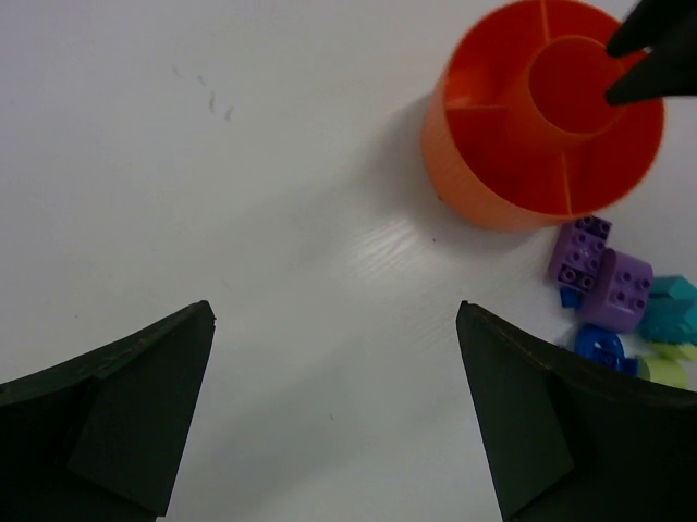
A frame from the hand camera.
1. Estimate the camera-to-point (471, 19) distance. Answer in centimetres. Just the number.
37.4
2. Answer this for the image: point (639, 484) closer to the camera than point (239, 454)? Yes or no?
Yes.
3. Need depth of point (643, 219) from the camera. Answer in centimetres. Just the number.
36.8
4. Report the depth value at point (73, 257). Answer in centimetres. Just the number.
33.2
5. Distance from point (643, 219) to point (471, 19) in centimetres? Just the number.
23.1
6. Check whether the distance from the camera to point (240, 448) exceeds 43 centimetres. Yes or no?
No.
